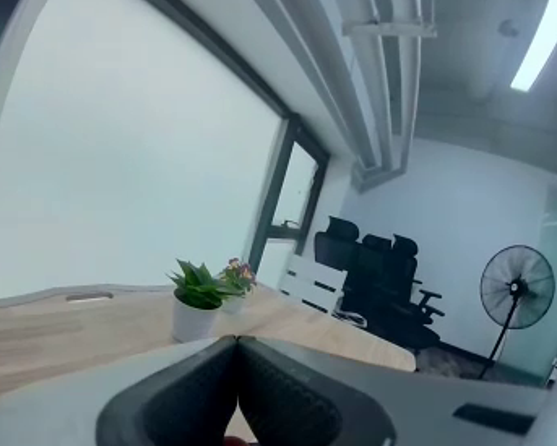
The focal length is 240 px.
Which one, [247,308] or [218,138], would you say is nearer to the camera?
[247,308]

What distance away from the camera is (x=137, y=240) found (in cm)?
96.3

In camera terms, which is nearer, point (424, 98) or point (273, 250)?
point (273, 250)

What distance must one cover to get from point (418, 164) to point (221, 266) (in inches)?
109.65

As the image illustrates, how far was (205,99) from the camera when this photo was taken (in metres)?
1.078

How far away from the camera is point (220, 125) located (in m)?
1.214

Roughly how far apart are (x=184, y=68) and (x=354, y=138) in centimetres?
188.8

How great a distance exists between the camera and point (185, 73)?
0.934 m

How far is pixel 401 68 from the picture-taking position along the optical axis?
47.16 inches

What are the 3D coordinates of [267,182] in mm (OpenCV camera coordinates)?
(-77, -290, 1732)

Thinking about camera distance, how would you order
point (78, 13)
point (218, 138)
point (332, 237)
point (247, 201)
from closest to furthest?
point (78, 13) < point (218, 138) < point (247, 201) < point (332, 237)

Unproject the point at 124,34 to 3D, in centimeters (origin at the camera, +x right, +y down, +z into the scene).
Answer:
(-53.1, -70.3, 64.2)

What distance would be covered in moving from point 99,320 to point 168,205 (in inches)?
28.96

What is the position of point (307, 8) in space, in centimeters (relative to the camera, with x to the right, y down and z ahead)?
(18.2, -101.0, 95.5)

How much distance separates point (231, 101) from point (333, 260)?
140.2 centimetres

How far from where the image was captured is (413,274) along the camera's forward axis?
7.330ft

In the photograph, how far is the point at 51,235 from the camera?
62.8 cm

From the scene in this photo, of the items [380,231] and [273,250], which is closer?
[273,250]

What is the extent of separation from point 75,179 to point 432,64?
3.607m

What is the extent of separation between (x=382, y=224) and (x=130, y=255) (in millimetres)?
2918

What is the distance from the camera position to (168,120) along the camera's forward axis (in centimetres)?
93.4

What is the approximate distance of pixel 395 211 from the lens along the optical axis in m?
3.049

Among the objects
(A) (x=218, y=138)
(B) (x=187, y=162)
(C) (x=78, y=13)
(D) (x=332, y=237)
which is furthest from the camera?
(D) (x=332, y=237)
